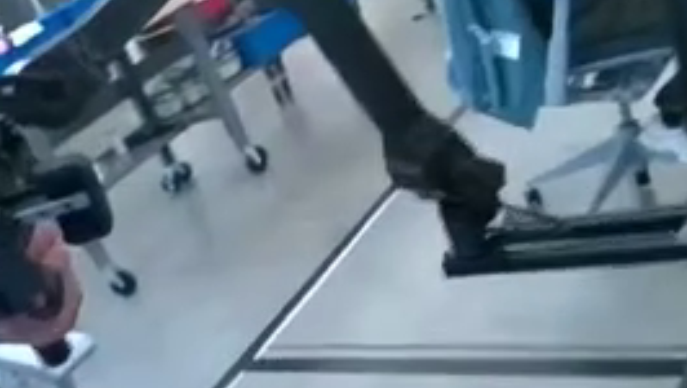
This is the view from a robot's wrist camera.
Q: What's the z-distance of point column 481, row 334 from the camera?
A) 1.40 metres B) 2.33 metres
A: B
Q: How far is point column 373, row 177 to point column 481, row 334?
A) 1.52 metres B) 0.71 metres
A: A
Q: What's the range from the camera to point column 378, row 252?
A) 0.66 metres B) 0.31 metres C) 1.42 metres D) 3.06 metres
A: D
Q: Compute the depth of point column 308, row 156 in camera coordinates.
A) 7.23 metres B) 1.60 metres C) 4.37 metres D) 2.65 metres
A: C
Q: Estimate the distance from the camera to point column 373, row 177.
A) 3.75 metres B) 2.29 metres C) 1.39 metres
A: A
Q: How far is point column 375, row 265 from where the picture was taken?
A) 1.68 metres B) 2.96 metres
A: B
